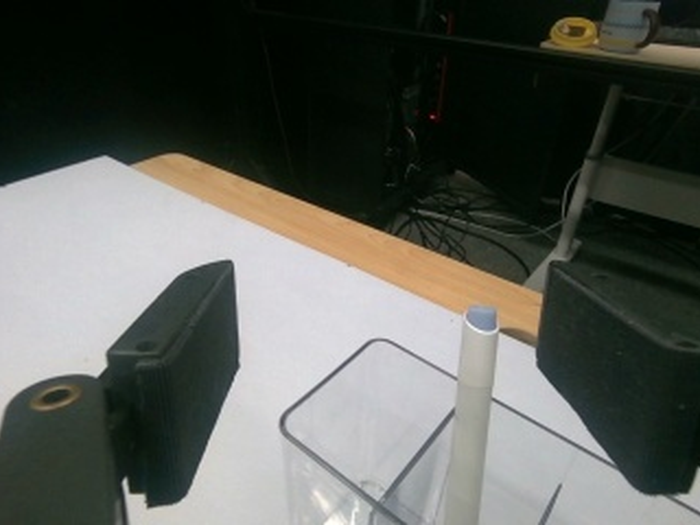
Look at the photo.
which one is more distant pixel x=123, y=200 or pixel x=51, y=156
pixel x=51, y=156
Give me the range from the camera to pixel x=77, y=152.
1003 mm
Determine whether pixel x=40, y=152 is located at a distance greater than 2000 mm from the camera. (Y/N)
N
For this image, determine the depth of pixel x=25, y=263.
406 mm
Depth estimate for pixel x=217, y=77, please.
1325 mm
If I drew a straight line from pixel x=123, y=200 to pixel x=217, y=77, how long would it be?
935 mm
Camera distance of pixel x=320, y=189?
1733 mm
